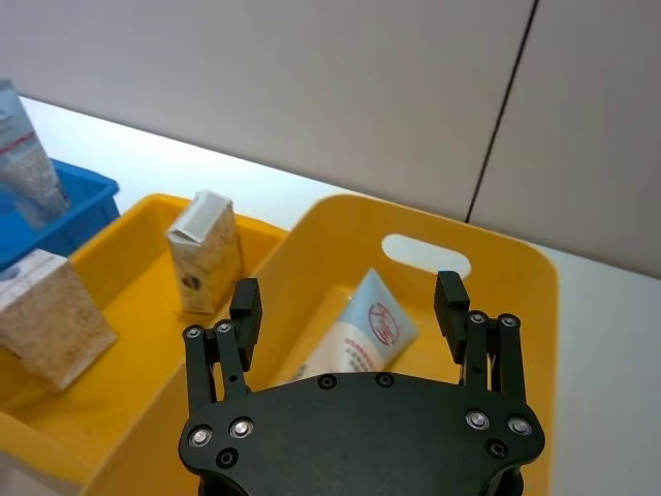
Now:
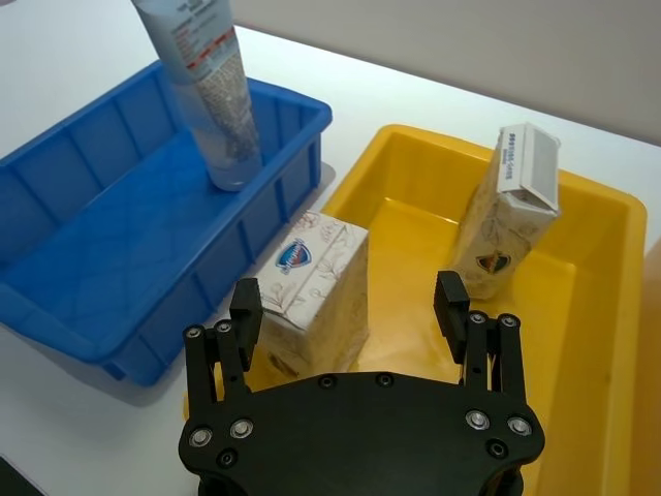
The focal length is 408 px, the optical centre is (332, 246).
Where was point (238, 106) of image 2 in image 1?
[40, 185]
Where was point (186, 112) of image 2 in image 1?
out of view
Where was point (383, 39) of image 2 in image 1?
[202, 130]
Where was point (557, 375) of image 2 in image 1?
hidden
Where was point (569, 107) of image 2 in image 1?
[331, 177]
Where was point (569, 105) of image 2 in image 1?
[331, 175]
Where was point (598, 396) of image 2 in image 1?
hidden
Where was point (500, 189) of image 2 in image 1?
[168, 232]
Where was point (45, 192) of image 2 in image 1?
out of view
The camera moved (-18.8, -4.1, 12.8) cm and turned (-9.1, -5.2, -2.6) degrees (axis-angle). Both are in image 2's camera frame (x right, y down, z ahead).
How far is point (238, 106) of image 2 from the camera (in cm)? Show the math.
Match in image 1: (40, 185)
Lens distortion: small
Without the rotation = (40, 185) rotated by (9.1, 5.2, 2.6) degrees = (87, 110)
Parallax in x = 87 - 238 = -151 px
Pixels from centre = 87 - 332 = -245 px
Depth = (focal length * move right - pixels from centre * move ahead) / parallax = (408 * (-18.8) - (-245) * 12.8) / (-151) = (-7670.4 - (-3136)) / (-151) = -4534.4 / (-151) = 30.0 cm
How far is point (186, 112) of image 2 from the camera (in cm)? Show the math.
Match in image 1: out of view, so can't triangulate
Depth: about 28.6 cm
